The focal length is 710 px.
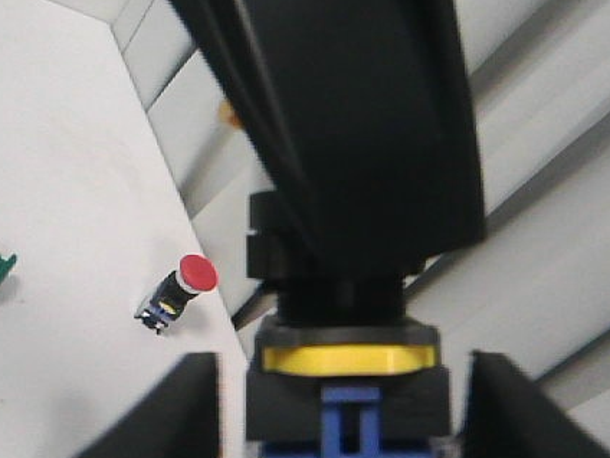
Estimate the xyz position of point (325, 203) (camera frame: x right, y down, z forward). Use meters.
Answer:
(0.003, -0.003, 0.098)

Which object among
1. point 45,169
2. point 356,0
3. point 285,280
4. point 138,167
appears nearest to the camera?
point 356,0

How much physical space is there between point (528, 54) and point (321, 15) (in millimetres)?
509

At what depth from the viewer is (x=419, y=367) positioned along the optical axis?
0.349ft

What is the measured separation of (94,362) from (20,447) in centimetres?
10.0

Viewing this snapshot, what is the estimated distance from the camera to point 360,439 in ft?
0.343

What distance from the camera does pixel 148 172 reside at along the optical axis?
31.58 inches

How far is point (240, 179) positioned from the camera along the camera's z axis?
2.465 ft

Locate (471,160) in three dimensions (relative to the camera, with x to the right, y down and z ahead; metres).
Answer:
(0.023, -0.009, 0.096)

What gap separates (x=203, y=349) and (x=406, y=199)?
61.6 cm

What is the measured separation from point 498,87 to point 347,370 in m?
0.506

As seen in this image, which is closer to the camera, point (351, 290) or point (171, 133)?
point (351, 290)

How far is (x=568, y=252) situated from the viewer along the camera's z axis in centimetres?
48.8

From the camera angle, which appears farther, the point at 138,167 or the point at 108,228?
the point at 138,167

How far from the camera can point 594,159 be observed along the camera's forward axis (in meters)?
0.535

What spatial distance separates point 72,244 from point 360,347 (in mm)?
597

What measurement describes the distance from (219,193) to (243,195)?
4.4 centimetres

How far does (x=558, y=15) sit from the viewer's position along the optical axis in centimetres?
54.0

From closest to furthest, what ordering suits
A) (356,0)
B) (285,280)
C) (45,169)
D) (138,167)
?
(356,0), (285,280), (45,169), (138,167)

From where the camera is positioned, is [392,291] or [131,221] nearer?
[392,291]

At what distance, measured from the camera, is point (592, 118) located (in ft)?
1.656

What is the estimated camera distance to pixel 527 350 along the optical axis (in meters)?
0.513

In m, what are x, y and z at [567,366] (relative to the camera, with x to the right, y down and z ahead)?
(0.195, 0.102, 0.519)
